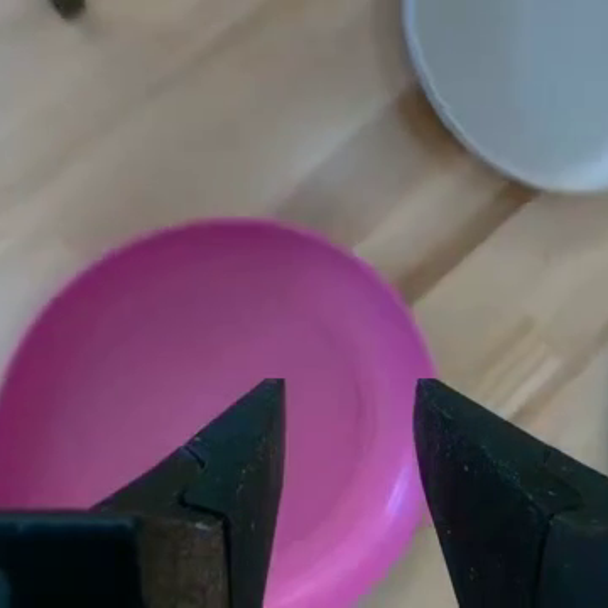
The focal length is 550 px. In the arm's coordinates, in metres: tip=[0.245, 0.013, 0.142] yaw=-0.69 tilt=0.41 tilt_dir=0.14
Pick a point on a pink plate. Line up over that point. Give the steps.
Pink plate: pixel (230, 303)
Spot straight below the gripper: (241, 335)
Gap right in the image ≈ -0.005 m
Gap up in the image ≈ 0.015 m
Image right, in the arm's axes = (cos(yaw), sin(yaw)) = (cos(-0.69), sin(-0.69)) = (0.771, -0.637)
Image up, in the arm's axes = (-sin(yaw), cos(yaw)) = (0.637, 0.771)
Move = gap right * image right + gap up * image up = -0.005 * (0.771, -0.637) + 0.015 * (0.637, 0.771) = (0.006, 0.015) m
Goal = tip + move = (0.245, 0.013) + (0.006, 0.015) = (0.251, 0.028) m
Length of the move = sqrt(0.006^2 + 0.015^2) = 0.016 m
Lined up to begin with (within 0.02 m)? 0.016 < 0.02, so yes
